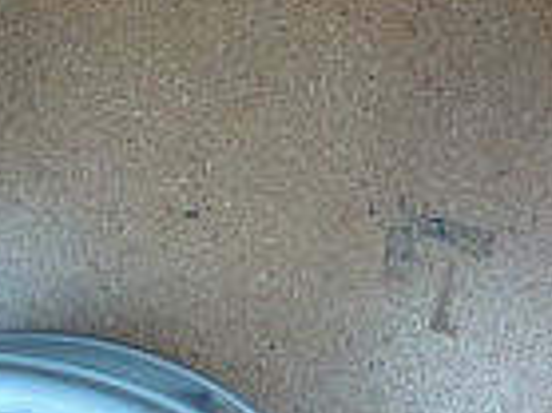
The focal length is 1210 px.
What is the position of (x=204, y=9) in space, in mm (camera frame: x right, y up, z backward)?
(-30, 83, -513)

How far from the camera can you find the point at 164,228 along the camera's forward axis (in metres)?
0.506

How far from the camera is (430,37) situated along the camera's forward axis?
517 mm

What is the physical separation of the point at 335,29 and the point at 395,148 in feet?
0.185

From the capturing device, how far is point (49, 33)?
1.671 feet

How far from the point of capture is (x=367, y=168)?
512mm

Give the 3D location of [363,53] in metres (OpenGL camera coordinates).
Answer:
(0.037, 0.065, -0.516)

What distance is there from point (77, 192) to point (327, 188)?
10.5 cm

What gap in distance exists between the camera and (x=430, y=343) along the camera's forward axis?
508 mm

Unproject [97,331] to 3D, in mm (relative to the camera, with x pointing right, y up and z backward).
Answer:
(-74, -52, -502)

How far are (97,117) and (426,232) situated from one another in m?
0.147

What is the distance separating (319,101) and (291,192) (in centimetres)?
4.0

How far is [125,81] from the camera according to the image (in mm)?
510

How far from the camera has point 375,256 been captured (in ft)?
1.673

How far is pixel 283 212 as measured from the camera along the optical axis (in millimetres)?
509

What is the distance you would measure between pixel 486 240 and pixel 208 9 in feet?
0.498

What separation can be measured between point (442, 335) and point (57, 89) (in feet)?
0.628

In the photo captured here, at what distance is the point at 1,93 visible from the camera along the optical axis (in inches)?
19.94
